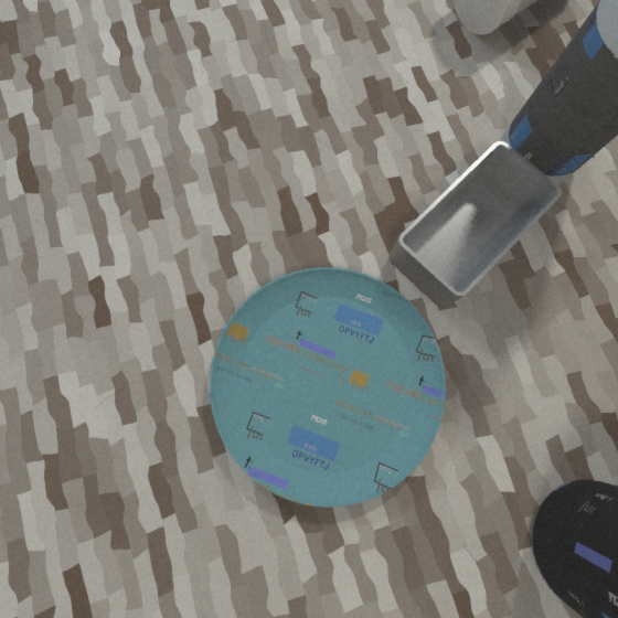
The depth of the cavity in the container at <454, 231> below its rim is 1.2 inches.
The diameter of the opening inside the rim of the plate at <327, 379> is 5.7 inches.
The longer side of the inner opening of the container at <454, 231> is 3.8 inches.
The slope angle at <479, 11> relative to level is 90 deg.
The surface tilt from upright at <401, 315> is 63 deg.
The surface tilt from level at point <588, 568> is 90 deg.
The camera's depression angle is 78 deg.
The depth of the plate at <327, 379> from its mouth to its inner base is 0.4 inches.
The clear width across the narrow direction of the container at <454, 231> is 1.9 inches.
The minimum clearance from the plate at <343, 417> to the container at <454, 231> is 0.6 inches.
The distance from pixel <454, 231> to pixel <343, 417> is 5.9 inches.
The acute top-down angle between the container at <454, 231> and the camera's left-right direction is 45 deg.
